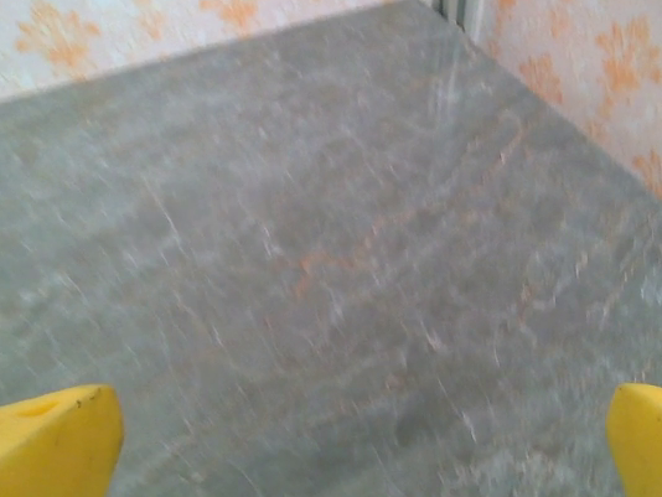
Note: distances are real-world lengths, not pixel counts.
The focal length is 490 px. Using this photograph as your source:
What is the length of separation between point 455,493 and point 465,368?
0.053m

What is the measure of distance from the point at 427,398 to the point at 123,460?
0.133 metres

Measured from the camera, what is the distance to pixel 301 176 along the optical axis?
31.3cm

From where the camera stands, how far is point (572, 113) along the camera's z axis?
1.246ft

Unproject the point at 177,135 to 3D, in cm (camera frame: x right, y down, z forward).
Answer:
(-10.9, -8.1, 35.0)

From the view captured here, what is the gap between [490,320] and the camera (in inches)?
9.36

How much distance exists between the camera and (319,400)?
222mm

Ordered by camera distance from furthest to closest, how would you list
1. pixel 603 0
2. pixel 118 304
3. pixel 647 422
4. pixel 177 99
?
pixel 177 99, pixel 603 0, pixel 118 304, pixel 647 422

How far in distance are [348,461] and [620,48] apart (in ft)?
1.040

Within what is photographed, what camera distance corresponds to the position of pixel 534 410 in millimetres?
209

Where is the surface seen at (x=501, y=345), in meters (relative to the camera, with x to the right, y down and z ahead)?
(0.082, 0.046, 0.229)

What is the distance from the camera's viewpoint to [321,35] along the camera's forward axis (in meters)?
0.423

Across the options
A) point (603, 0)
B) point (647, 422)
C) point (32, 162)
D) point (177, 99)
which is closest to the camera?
point (647, 422)

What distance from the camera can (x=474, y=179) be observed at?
298 millimetres

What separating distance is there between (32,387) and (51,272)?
0.070 metres

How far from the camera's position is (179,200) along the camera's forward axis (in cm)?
30.9

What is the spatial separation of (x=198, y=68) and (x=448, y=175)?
23.4 cm

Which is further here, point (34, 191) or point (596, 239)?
point (34, 191)

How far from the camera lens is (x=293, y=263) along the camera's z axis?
270 mm

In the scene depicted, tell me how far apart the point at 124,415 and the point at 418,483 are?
13.3cm

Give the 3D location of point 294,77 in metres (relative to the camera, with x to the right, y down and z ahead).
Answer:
(-0.029, -0.137, 0.385)

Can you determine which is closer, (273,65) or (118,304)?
(118,304)
